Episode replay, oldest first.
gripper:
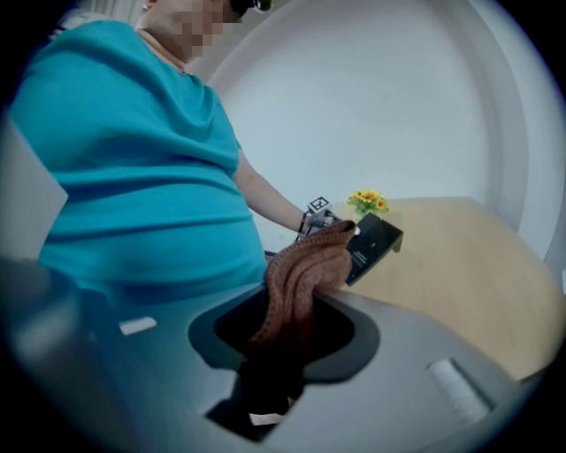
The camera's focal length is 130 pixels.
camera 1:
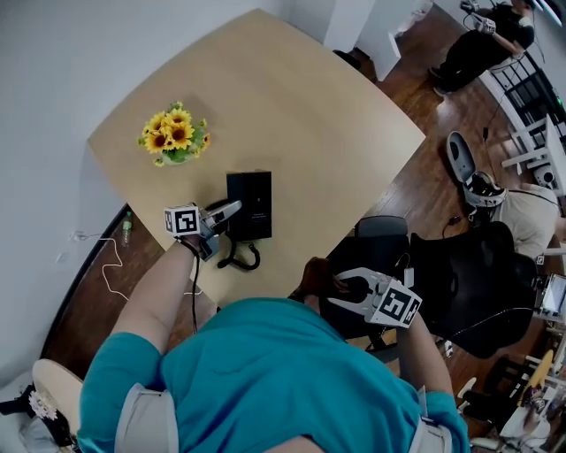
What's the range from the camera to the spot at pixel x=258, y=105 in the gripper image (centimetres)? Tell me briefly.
Close to 101.6 cm.
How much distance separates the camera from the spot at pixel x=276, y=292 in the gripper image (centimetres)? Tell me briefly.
8.9 cm, roughly.
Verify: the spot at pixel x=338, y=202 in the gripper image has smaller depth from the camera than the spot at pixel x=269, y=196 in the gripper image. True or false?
false
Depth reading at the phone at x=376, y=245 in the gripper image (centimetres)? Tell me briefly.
Depth: 30.6 cm.
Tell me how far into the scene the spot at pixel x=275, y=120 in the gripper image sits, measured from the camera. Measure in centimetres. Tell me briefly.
101.4 cm, roughly.
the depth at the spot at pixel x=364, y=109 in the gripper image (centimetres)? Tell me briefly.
About 63.4 cm from the camera.
